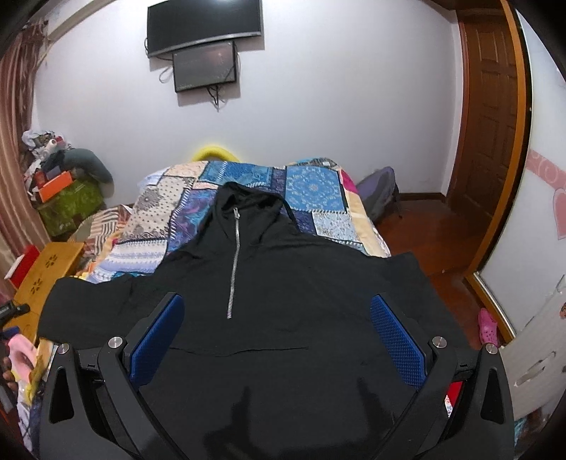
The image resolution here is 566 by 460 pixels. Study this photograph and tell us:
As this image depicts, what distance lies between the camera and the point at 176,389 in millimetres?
200

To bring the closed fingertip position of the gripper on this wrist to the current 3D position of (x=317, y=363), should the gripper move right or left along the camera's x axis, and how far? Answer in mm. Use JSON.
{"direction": "right", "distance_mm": 45}

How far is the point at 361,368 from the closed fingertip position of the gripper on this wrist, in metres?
0.15

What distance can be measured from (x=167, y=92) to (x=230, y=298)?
1382 millimetres

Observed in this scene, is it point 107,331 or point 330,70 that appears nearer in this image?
point 107,331

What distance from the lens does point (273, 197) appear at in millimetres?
491

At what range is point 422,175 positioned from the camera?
5.220ft

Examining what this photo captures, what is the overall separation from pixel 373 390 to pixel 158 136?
5.228 ft

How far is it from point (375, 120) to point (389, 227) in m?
0.78

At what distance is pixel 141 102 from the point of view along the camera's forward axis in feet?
3.41

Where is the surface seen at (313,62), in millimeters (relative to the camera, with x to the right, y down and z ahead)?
(240, -1082, 1044)

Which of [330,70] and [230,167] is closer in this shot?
[230,167]

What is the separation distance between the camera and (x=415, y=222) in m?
1.40

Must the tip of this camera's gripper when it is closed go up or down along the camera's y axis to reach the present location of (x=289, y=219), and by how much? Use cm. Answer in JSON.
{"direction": "up", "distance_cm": 6.5}

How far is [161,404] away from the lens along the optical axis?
0.591ft

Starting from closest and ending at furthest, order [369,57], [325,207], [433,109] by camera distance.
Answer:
[325,207], [369,57], [433,109]

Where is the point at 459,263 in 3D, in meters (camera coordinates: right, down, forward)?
(1.163, 0.187, 1.005)

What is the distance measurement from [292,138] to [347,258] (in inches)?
47.85

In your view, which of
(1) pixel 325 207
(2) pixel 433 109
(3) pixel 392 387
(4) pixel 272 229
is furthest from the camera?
(2) pixel 433 109

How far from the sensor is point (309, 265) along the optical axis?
1.096 feet

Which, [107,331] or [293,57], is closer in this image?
[107,331]

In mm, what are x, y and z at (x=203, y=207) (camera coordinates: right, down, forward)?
(-204, -74, 591)

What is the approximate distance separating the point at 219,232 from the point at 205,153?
3.643ft

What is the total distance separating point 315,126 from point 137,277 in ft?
4.40

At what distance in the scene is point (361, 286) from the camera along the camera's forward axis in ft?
0.96

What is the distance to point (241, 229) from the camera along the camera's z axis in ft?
1.33

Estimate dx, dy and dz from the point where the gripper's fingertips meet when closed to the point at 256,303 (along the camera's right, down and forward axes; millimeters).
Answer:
(-29, 65, 176)
